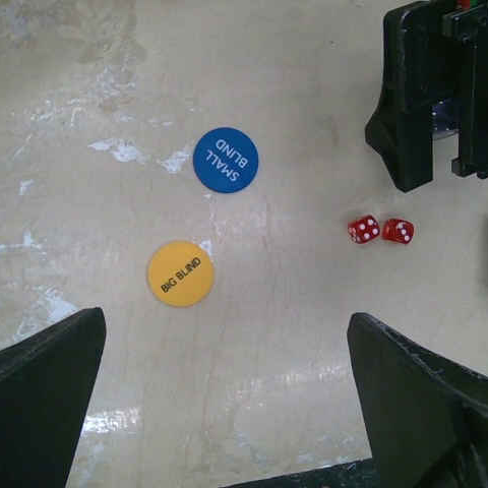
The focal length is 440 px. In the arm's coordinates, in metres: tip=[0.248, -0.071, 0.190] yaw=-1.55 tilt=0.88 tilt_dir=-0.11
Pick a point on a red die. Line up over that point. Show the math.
Red die: pixel (363, 228)
Spot straight below the gripper: (198, 287)
Gap right in the image ≈ 0.123 m
Gap up in the image ≈ 0.045 m
Image right, in the arm's axes = (cos(yaw), sin(yaw)) = (cos(-1.55), sin(-1.55)) = (0.021, -1.000)
Image up, in the arm's axes = (-sin(yaw), cos(yaw)) = (1.000, 0.021)
Move = gap right * image right + gap up * image up = 0.123 * (0.021, -1.000) + 0.045 * (1.000, 0.021) = (0.048, -0.122) m
New position = tip + move = (0.248, -0.071) + (0.048, -0.122) = (0.296, -0.193) m
Distance to move = sqrt(0.048^2 + (-0.122)^2) = 0.131 m
Lined up to begin with (within 0.02 m)? 0.131 >= 0.02, so no
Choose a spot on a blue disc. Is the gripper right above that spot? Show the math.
Blue disc: pixel (225, 151)
Spot straight below the gripper: (198, 287)
Gap right in the image ≈ 0.019 m
Gap up in the image ≈ 0.102 m
Image right, in the arm's axes = (cos(yaw), sin(yaw)) = (cos(-1.55), sin(-1.55)) = (0.021, -1.000)
Image up, in the arm's axes = (-sin(yaw), cos(yaw)) = (1.000, 0.021)
Move = gap right * image right + gap up * image up = 0.019 * (0.021, -1.000) + 0.102 * (1.000, 0.021) = (0.102, -0.017) m
New position = tip + move = (0.248, -0.071) + (0.102, -0.017) = (0.350, -0.088) m
Distance to move = sqrt(0.102^2 + (-0.017)^2) = 0.103 m
Lined up (within 0.02 m)? 0.103 >= 0.02, so no
